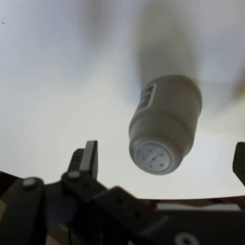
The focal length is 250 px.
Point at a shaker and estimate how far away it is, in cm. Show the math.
Location: (168, 109)
Edge pixels: (133, 116), (195, 131)
Span in the image = sqrt((195 - 133)^2 + (131 - 116)^2) = 64 px
Physical span ≈ 3.9 cm
Distance = focal length * physical span / span in the image = 250 * 3.9 / 64 = 15.2 cm
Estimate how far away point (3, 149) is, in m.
0.297
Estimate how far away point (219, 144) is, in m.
0.214
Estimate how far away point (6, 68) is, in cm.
23.2
